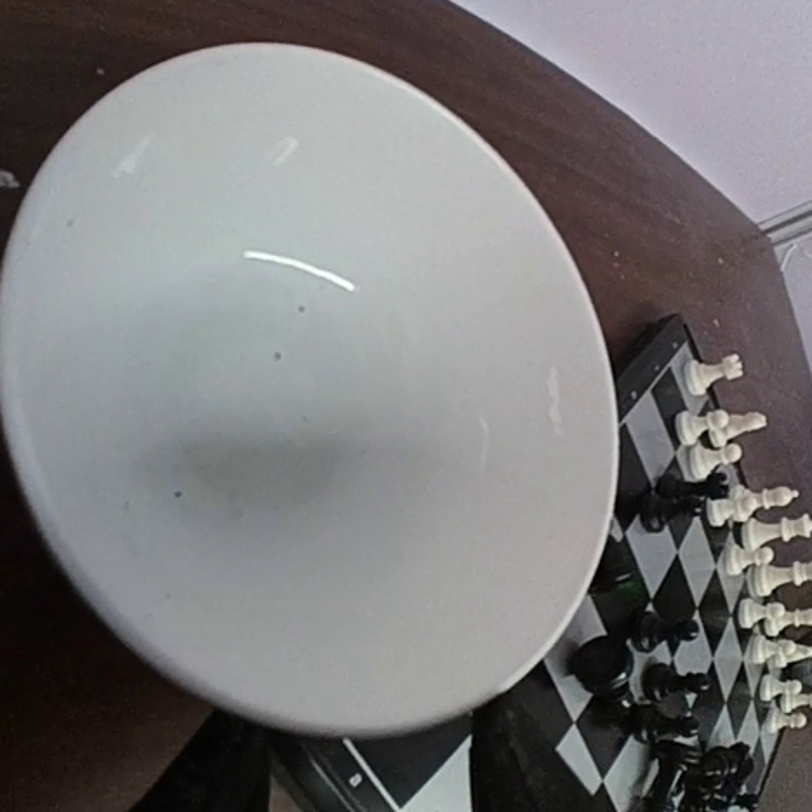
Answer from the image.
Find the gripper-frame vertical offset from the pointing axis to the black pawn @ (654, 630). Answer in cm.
The up/down move of the end effector in its own frame that lines it up with the black pawn @ (654, 630) is 6.2 centimeters down.
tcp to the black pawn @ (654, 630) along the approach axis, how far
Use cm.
7.4 centimeters in the pointing direction.
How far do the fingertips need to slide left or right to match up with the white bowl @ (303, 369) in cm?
Probably 1.5 centimeters left.
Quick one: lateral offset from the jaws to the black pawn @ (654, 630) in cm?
I'd say 10.4 centimeters right.
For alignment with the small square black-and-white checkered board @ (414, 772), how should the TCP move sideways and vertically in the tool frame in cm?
1.1 centimeters right and 4.5 centimeters down in the end effector's frame.
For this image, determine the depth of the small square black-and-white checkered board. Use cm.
Somewhere near 12.5 centimeters.
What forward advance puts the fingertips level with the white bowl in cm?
5.7 centimeters or so.
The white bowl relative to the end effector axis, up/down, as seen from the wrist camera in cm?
A correction of 4.3 centimeters up.
